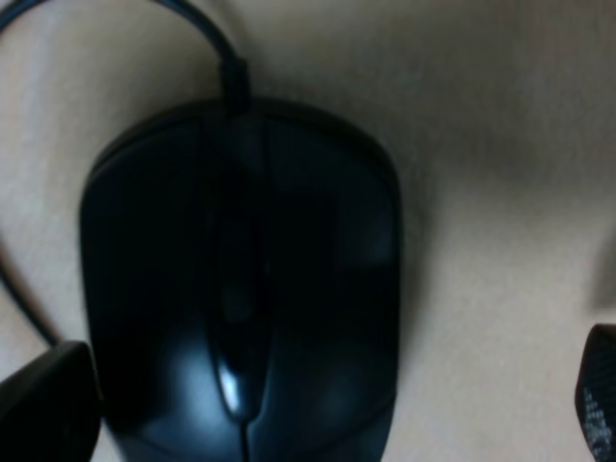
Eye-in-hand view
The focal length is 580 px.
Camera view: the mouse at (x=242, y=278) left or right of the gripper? Left.
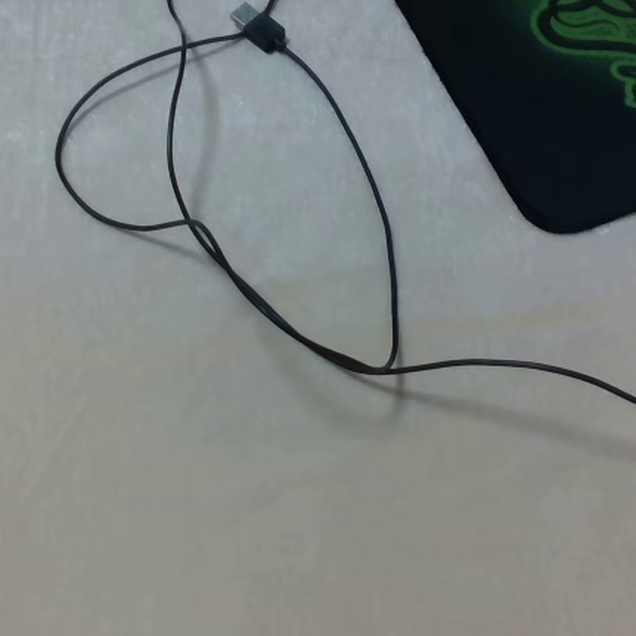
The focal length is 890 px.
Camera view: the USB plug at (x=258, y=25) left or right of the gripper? Left.
